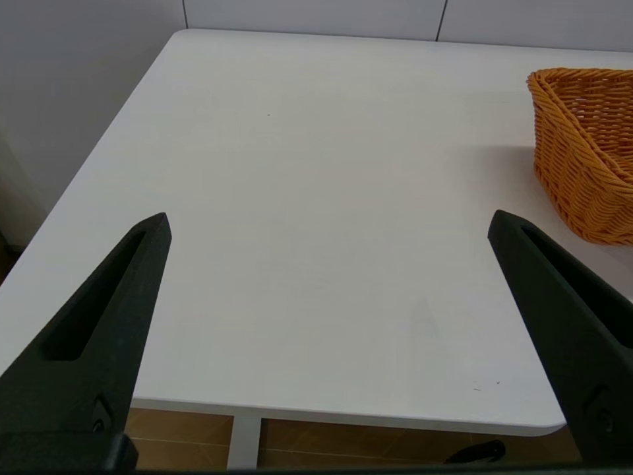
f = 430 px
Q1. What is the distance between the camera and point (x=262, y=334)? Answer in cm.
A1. I'd estimate 30.2 cm.

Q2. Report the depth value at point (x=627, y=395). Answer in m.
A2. Looks like 0.072 m.

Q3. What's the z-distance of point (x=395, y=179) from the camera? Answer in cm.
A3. 43.6 cm from the camera.

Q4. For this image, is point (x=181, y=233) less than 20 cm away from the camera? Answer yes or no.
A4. no

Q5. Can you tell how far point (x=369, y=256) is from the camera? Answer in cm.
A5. Looks like 36.0 cm.

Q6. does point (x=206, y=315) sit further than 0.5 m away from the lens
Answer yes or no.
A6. no

